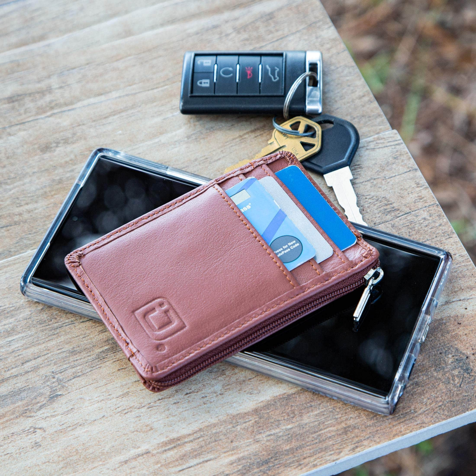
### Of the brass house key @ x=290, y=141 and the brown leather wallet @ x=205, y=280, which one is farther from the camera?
the brass house key

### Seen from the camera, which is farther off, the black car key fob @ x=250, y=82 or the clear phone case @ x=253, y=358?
the black car key fob

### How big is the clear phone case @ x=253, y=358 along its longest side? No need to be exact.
approx. 17 centimetres

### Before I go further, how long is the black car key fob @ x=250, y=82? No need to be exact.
approx. 7 centimetres

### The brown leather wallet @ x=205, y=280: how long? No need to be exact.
approx. 11 centimetres

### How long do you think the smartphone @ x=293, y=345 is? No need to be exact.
approx. 17 centimetres

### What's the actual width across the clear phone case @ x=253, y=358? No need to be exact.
approx. 8 centimetres

